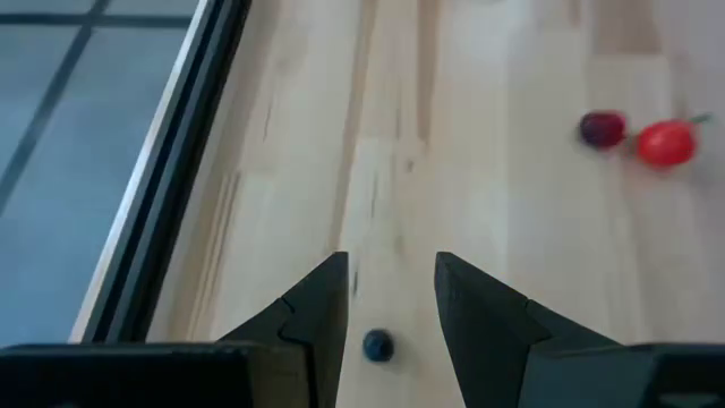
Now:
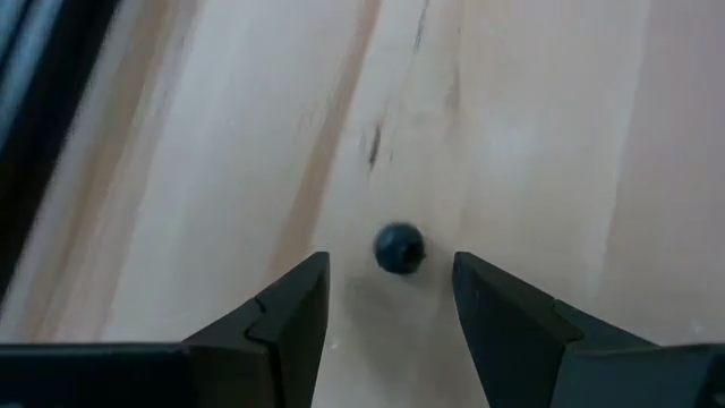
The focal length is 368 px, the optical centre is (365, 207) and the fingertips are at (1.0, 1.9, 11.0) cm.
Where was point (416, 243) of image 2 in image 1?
[388, 341]
